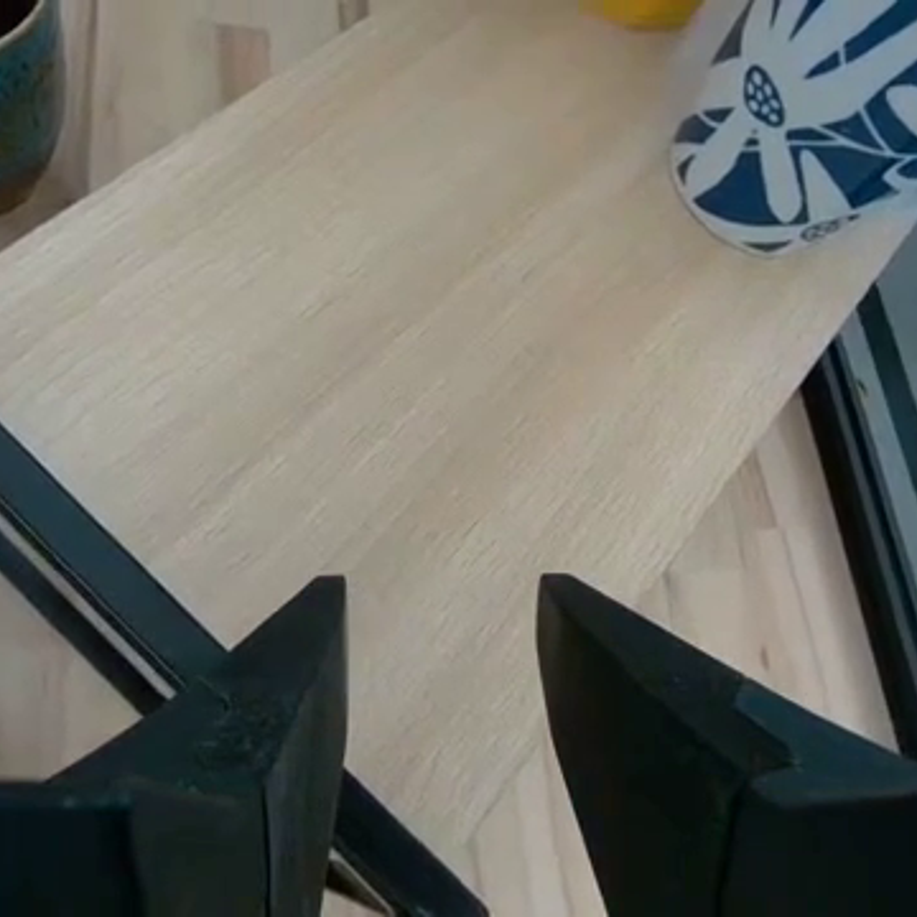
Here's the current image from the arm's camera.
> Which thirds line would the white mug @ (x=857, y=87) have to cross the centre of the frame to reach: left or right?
left
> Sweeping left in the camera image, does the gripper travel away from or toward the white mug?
away from
